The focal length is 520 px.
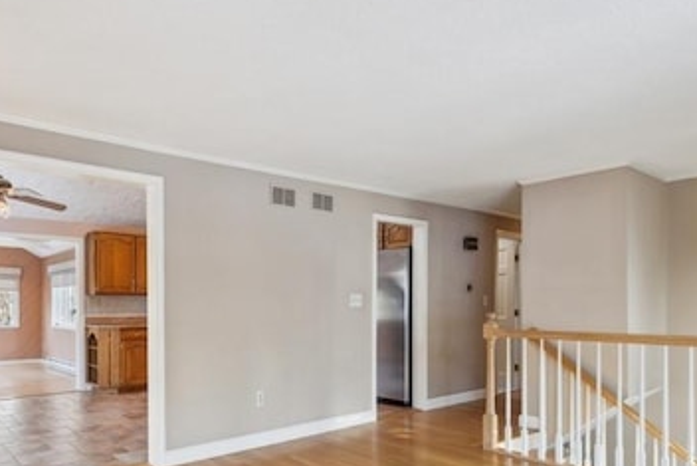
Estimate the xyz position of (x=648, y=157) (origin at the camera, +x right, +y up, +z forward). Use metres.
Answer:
(2.38, 0.56, 4.99)

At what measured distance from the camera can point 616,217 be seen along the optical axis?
16.8 ft

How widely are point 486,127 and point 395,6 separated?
1.82 metres

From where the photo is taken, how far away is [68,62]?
2454 millimetres

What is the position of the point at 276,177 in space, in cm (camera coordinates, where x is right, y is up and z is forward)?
(-67, 47, 466)

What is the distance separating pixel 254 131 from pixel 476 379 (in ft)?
15.0

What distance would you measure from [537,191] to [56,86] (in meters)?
4.43

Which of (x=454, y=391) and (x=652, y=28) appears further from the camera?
(x=454, y=391)

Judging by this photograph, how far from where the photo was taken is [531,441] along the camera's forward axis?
4957 mm

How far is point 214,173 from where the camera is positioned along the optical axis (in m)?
4.18

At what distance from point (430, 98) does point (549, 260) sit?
2783mm

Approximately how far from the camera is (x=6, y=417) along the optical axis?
4.81 m

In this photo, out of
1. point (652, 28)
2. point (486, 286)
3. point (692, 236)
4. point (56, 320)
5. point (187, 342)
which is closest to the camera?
point (652, 28)

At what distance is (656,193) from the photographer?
5707mm

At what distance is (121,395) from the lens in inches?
249

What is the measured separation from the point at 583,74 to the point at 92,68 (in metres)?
2.52

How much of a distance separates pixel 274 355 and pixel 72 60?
2.86 metres

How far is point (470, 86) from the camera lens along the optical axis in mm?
3159

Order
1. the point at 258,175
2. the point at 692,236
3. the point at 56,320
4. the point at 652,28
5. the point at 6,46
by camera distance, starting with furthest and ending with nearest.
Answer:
1. the point at 56,320
2. the point at 692,236
3. the point at 258,175
4. the point at 652,28
5. the point at 6,46

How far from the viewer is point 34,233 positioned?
253 inches

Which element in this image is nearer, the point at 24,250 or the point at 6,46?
the point at 6,46

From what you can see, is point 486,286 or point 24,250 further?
point 24,250

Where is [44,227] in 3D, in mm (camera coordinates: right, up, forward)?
(-4209, 101, 6615)
